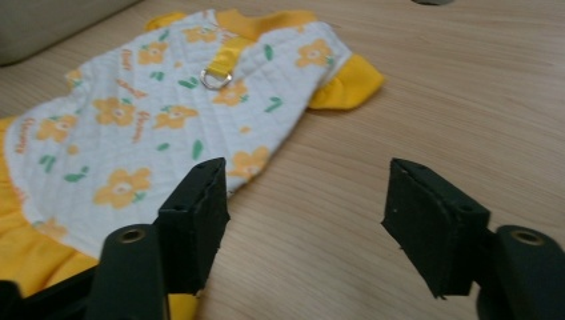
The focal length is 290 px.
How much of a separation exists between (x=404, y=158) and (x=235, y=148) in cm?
10.4

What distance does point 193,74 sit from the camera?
0.760 feet

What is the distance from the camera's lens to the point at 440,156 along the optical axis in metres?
0.17

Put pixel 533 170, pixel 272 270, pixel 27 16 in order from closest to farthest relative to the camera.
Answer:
pixel 272 270
pixel 533 170
pixel 27 16

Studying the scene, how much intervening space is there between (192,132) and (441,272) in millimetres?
159

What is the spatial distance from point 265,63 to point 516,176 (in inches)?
7.08

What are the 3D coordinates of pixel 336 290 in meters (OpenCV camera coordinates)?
(0.025, 0.059, 0.130)

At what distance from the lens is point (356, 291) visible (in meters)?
0.13

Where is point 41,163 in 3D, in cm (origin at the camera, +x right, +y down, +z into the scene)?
(-15.5, 0.2, 18.6)

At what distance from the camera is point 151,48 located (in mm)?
257

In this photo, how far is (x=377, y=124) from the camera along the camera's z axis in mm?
195

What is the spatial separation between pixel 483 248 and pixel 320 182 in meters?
0.10

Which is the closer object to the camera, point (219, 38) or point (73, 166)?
point (73, 166)

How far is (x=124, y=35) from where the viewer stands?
0.32m

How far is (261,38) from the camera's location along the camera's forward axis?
0.788 ft

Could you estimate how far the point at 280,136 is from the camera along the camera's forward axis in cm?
18.8

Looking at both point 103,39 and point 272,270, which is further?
point 103,39

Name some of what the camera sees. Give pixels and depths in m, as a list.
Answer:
- dress [152,114]: 0.202 m
